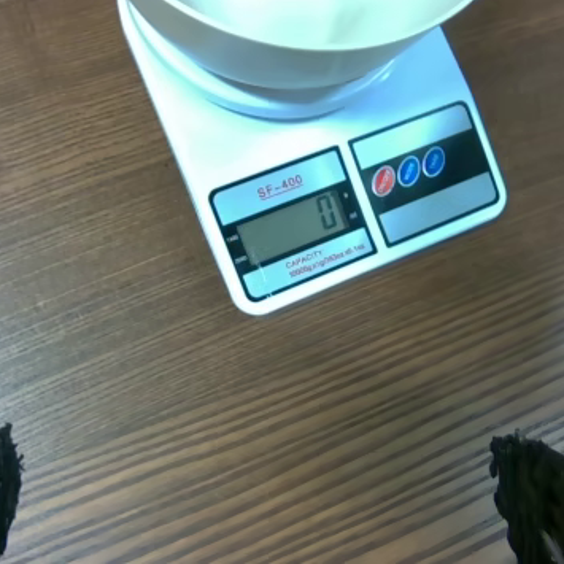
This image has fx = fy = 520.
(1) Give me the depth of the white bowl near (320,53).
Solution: 167 millimetres
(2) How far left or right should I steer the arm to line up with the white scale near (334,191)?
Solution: 31 millimetres right
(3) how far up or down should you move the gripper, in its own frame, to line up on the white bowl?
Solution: 65 millimetres up
